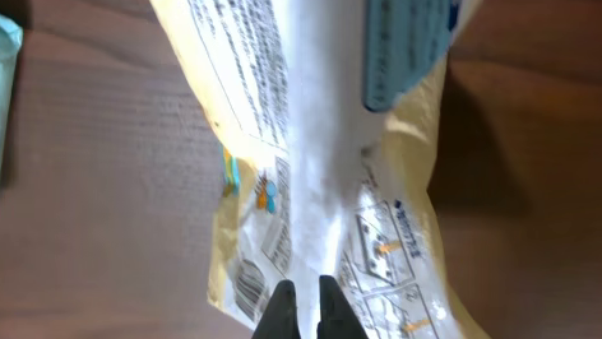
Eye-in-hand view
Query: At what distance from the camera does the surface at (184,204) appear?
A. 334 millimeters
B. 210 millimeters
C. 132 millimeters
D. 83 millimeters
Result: B. 210 millimeters
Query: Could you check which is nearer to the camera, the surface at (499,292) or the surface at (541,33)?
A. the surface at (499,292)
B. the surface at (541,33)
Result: B. the surface at (541,33)
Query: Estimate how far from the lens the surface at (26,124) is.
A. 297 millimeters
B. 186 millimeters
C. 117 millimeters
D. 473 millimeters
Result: B. 186 millimeters
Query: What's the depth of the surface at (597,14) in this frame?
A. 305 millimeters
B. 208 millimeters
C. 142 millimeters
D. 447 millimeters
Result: C. 142 millimeters
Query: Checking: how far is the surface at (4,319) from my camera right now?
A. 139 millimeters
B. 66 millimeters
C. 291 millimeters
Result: C. 291 millimeters
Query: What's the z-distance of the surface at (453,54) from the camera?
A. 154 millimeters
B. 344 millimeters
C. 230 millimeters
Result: A. 154 millimeters
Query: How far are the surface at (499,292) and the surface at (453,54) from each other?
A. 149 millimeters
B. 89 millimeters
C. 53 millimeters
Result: A. 149 millimeters
